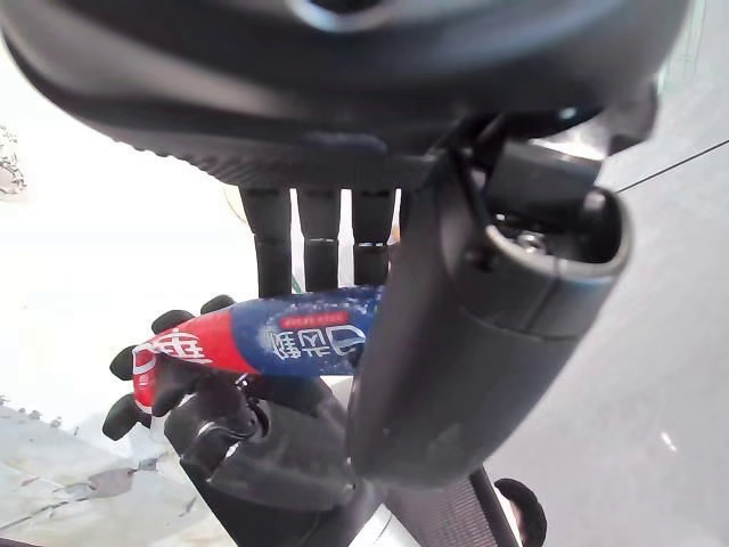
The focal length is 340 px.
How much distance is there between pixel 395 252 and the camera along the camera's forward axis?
0.072m

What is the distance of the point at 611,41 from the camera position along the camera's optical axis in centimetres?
4.1

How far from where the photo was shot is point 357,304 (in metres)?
0.102

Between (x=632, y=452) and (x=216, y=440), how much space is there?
945mm

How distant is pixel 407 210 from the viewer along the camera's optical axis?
6.9cm

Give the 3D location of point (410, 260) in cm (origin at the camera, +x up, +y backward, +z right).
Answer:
(0.5, -6.6, 0.9)

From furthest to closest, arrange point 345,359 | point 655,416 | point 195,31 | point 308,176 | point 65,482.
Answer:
point 655,416 > point 65,482 > point 345,359 > point 308,176 > point 195,31

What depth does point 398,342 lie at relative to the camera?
0.226 ft

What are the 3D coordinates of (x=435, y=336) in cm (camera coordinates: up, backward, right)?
(-0.9, -6.2, 1.3)

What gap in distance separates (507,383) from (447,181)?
0.124 feet

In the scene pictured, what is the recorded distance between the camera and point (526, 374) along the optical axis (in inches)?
2.47

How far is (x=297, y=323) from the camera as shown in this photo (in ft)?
0.356

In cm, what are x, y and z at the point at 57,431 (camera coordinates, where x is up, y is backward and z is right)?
(-8.4, -19.6, -17.7)

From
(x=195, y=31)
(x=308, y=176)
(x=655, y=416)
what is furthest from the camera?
(x=655, y=416)

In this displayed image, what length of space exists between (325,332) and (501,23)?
8.3 cm

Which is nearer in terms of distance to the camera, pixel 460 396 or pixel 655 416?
pixel 460 396

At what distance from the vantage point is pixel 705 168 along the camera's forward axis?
0.658 metres

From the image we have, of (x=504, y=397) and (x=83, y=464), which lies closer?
(x=504, y=397)

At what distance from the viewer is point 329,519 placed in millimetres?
137

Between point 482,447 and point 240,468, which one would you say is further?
point 240,468

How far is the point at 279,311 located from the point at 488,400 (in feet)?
0.234

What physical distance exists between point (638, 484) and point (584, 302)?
3.218 feet

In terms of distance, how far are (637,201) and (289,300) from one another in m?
0.845
